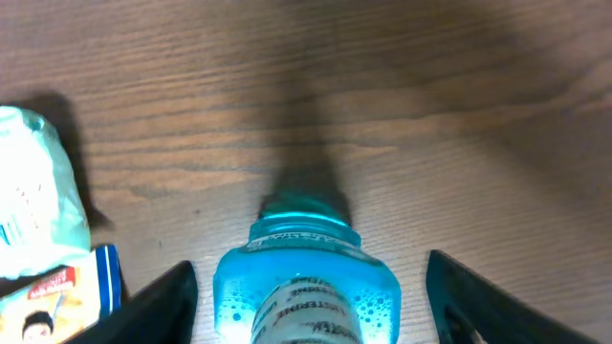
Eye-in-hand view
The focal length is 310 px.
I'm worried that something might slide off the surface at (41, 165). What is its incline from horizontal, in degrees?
23°.
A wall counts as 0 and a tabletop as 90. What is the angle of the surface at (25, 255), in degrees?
68°.
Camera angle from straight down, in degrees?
1°.
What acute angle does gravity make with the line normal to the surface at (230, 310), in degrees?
11°.
